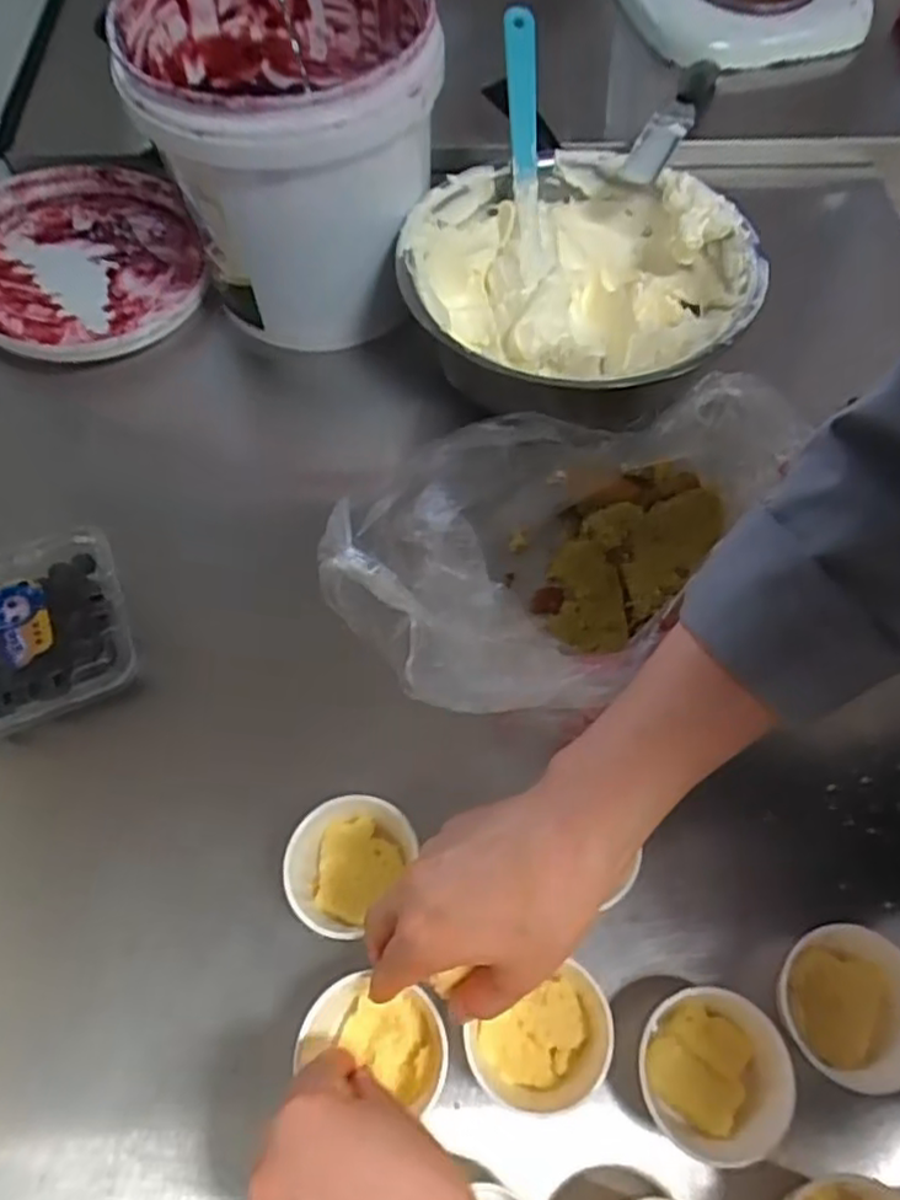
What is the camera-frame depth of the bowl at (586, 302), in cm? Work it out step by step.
Opposite edges: (397, 248), (756, 272)
Physical size across the line of sight: about 25.7 cm
Apparent size = sqrt((756 - 397)^2 + (272 - 248)^2) = 360 px
Focal length: about 760 px
Distance from the camera = focal length * physical size / apparent size = 760 * 25.7 / 360 = 54.3 cm
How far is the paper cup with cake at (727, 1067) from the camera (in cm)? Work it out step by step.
Opposite edges: (716, 986), (716, 1168)
Physical size across the line of sight: about 8.4 cm
Apparent size = 1168 - 986 = 182 px
Distance from the camera = focal length * physical size / apparent size = 760 * 8.4 / 182 = 35.1 cm
